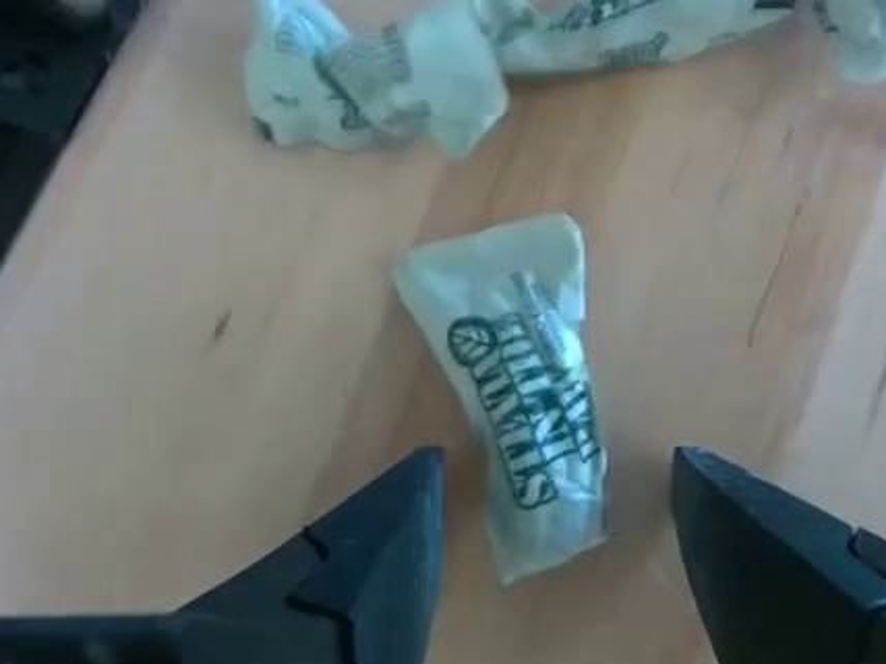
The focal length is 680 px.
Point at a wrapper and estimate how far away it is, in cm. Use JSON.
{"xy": [487, 282], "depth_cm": 11.0}
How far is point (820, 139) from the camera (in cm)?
12.0
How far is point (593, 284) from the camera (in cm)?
11.6
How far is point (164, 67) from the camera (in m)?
0.125
